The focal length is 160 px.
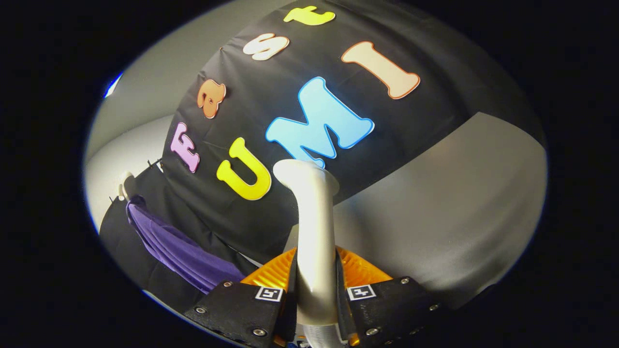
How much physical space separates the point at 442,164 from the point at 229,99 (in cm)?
80.9

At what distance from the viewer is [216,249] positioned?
0.873 meters

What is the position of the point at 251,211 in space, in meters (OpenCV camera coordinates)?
(-0.359, 0.205, 0.838)

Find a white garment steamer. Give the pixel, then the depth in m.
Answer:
(312, 227), 0.122 m

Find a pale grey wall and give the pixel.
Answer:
(145, 106)

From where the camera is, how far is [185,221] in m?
0.818

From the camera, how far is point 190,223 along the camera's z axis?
0.832m

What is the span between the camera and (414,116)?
0.410 m

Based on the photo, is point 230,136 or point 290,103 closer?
point 290,103

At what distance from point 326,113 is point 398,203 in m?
0.427

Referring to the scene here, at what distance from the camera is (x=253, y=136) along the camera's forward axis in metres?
0.625

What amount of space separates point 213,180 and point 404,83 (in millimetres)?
1053

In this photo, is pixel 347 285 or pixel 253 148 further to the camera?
pixel 253 148

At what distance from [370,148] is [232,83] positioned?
684 millimetres

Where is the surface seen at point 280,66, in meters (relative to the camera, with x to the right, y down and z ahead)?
(-0.129, -0.496, 0.441)

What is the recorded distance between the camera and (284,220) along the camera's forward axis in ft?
2.652

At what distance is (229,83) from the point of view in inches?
20.59

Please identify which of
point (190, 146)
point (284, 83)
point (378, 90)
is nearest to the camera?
point (378, 90)

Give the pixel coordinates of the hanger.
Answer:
(126,186)

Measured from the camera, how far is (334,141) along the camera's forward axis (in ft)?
1.799

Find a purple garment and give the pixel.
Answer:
(176, 249)

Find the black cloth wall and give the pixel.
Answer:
(271, 217)
